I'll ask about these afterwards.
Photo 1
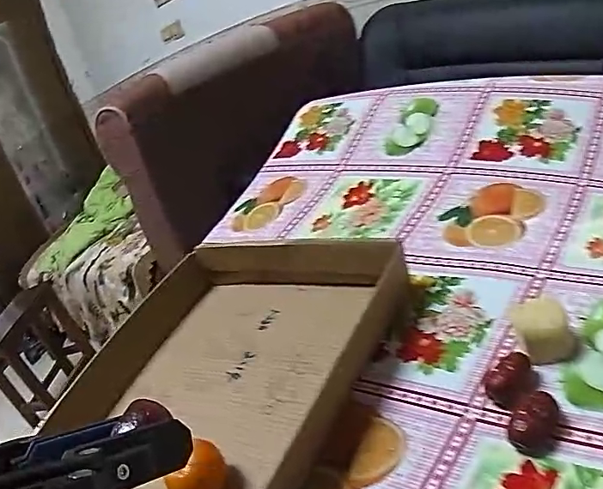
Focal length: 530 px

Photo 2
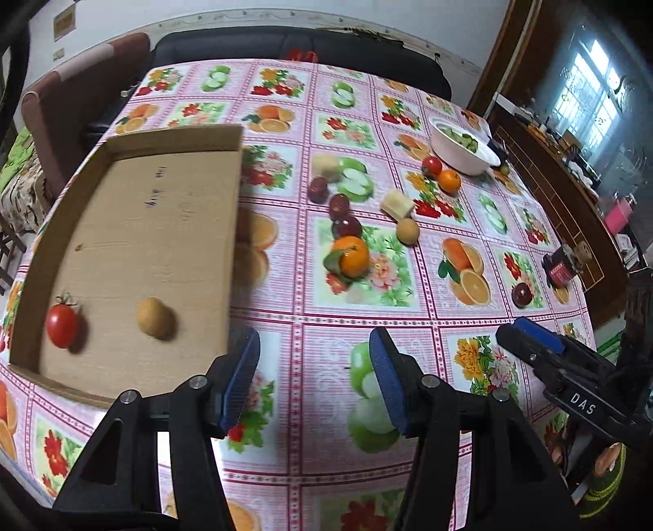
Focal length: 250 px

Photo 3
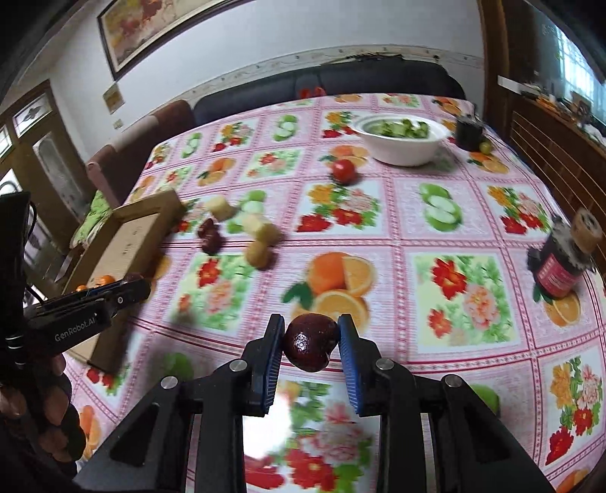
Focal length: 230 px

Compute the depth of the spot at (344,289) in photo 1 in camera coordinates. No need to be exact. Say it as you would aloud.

Fifteen inches

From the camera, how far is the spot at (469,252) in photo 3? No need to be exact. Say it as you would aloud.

Eight inches

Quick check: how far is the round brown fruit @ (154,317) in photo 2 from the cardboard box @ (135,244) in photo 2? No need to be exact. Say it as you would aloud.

Four inches

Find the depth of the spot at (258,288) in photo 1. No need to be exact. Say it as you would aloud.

Seventeen inches

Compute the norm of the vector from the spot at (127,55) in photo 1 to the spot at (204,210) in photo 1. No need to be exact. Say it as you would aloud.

Seventy-one inches

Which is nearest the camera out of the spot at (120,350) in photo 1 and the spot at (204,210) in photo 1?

The spot at (120,350) in photo 1

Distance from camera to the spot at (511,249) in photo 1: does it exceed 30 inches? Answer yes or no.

No

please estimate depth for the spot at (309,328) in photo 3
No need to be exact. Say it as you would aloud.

Four inches

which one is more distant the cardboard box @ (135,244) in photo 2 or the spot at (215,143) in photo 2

The spot at (215,143) in photo 2

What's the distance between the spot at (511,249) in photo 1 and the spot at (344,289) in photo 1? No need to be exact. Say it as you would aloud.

Five inches

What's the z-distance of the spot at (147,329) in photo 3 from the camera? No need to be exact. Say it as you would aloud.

Eight inches

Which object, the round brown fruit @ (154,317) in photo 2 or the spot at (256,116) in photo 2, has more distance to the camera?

The spot at (256,116) in photo 2

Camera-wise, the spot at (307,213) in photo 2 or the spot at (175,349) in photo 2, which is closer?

The spot at (175,349) in photo 2

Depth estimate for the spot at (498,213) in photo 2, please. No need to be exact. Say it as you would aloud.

Thirteen inches

